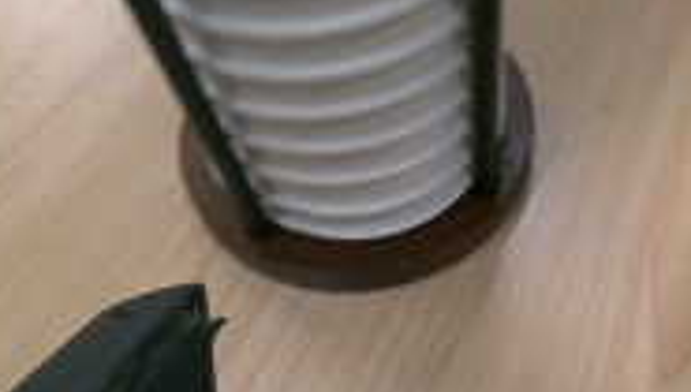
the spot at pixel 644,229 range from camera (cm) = 22.8
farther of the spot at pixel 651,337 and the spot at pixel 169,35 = spot at pixel 651,337
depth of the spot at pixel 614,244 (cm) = 22.7
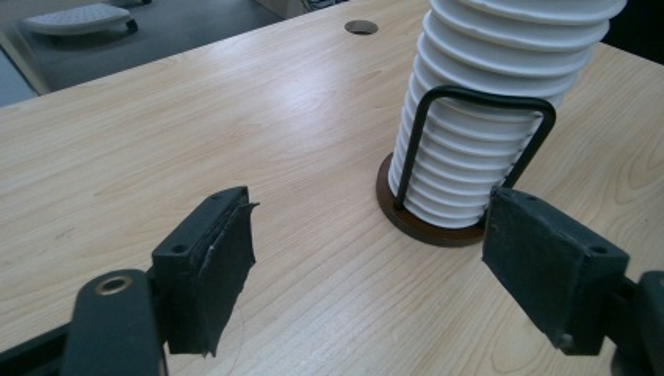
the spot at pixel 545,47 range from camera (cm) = 15.1
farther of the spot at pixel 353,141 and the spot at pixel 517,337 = spot at pixel 353,141
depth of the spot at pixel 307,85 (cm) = 39.7
